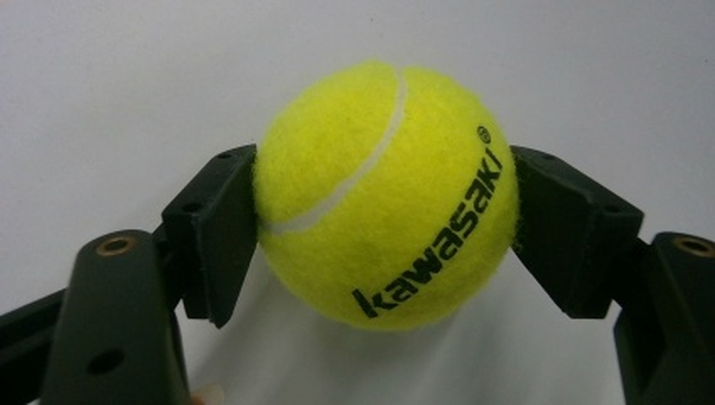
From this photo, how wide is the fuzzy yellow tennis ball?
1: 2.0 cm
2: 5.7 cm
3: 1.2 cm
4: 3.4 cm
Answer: 2
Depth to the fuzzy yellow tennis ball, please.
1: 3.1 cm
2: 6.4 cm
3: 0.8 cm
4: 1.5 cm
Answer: 2
